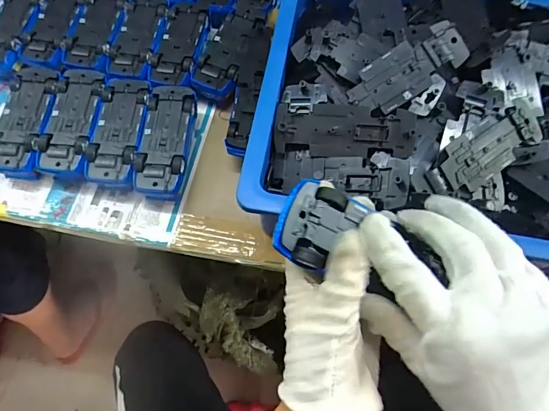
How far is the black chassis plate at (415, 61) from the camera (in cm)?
36.1
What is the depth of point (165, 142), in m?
0.414
